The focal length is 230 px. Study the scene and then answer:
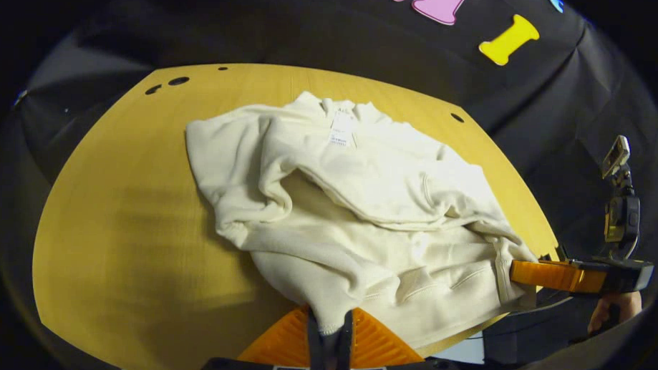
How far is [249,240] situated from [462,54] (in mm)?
726

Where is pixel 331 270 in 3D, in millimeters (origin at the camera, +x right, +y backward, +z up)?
(2, -143, -65)

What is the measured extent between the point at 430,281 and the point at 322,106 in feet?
1.288

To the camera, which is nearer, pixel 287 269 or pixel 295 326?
pixel 295 326

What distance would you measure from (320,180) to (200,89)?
0.423m

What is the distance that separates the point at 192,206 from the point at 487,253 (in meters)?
0.359

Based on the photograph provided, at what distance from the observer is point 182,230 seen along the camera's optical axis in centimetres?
20.4

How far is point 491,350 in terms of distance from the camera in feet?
2.096

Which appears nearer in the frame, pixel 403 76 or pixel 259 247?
pixel 259 247

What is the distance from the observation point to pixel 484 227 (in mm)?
252

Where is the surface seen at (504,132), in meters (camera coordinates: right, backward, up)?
(0.731, -0.736, 0.274)

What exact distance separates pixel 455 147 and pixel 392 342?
0.529 m

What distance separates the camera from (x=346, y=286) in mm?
133

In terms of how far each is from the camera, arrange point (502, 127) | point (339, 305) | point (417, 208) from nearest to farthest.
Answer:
point (339, 305), point (417, 208), point (502, 127)

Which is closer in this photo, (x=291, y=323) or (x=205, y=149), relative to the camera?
(x=291, y=323)

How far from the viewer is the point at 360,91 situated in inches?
21.29

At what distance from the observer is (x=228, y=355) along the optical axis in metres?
0.131

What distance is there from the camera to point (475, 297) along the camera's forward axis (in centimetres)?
16.9

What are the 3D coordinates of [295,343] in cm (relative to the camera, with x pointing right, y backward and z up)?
(-1.6, -7.8, -7.9)

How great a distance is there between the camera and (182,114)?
0.341m

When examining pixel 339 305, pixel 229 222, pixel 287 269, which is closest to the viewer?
pixel 339 305

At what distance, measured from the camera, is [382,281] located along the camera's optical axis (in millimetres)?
176
